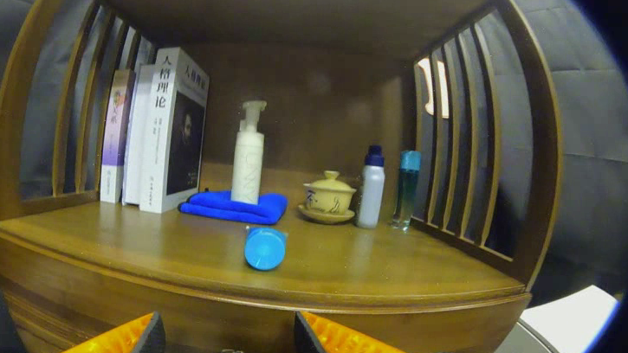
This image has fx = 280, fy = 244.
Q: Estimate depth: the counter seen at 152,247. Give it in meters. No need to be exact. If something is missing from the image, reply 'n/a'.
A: 0.21
